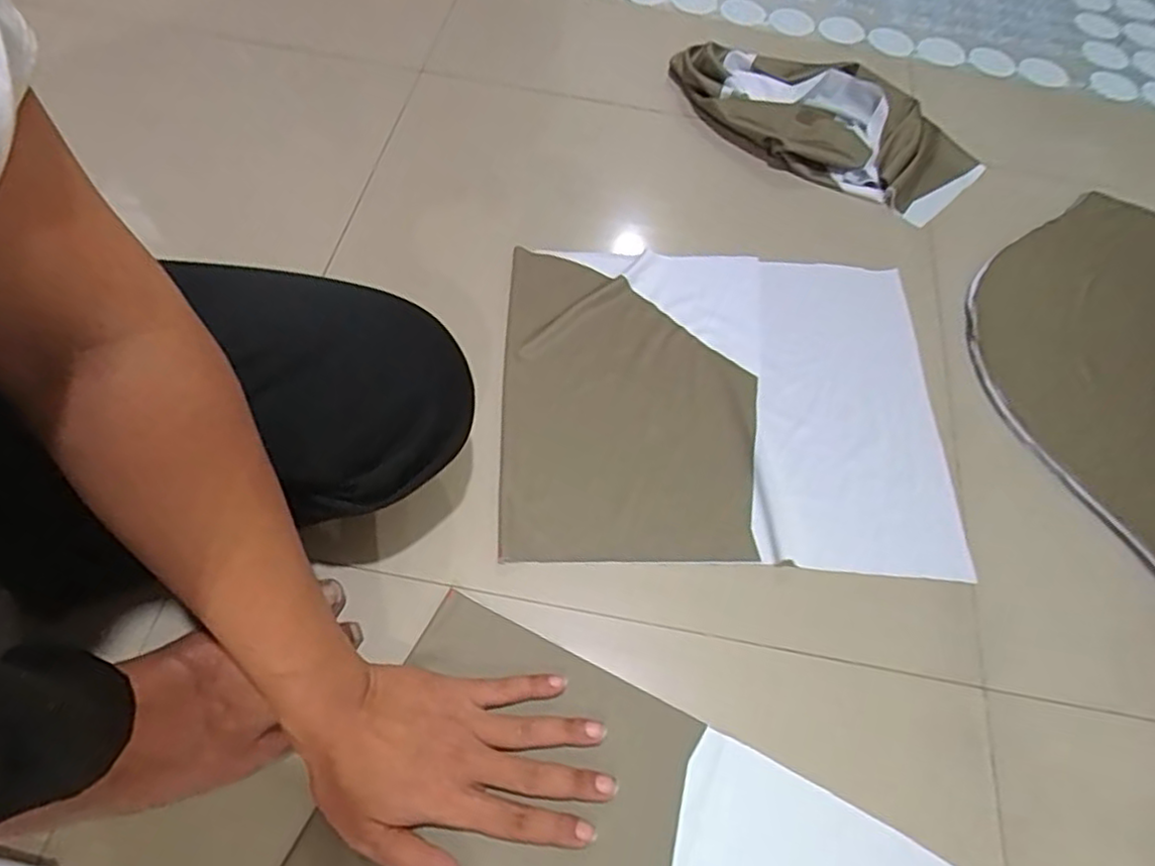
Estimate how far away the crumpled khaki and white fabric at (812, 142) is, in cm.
79.3
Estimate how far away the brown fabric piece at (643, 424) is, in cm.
59.7
